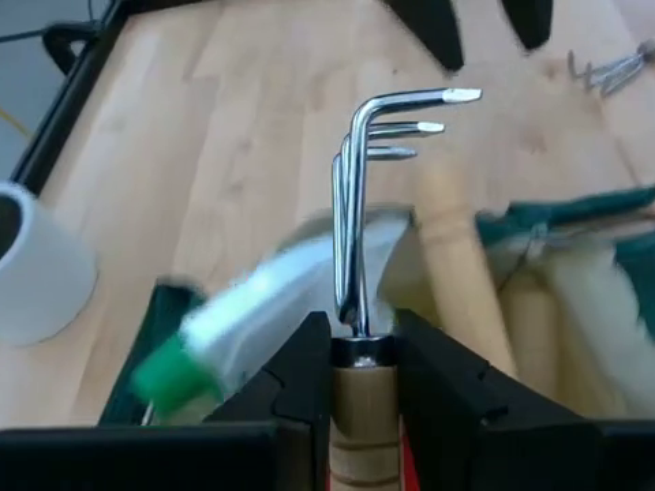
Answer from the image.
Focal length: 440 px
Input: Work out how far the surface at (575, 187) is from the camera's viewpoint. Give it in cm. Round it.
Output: Approximately 30 cm.
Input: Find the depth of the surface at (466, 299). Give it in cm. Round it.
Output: Approximately 12 cm.
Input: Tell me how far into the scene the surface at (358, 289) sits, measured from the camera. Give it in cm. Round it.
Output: Approximately 10 cm.
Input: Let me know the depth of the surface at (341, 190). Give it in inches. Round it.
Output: Approximately 4 in.
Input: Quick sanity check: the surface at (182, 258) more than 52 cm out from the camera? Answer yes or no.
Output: No.
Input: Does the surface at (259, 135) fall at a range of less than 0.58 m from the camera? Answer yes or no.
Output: Yes.
